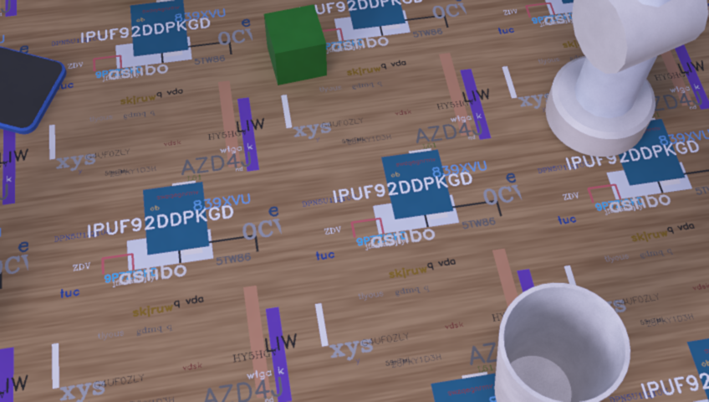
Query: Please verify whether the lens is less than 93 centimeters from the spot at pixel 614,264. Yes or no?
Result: yes
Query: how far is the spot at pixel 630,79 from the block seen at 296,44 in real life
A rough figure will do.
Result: 27 centimeters
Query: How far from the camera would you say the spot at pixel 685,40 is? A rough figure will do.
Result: 68 centimeters
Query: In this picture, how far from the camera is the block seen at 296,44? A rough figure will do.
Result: 78 centimeters
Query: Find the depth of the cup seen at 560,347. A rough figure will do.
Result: 67 centimeters
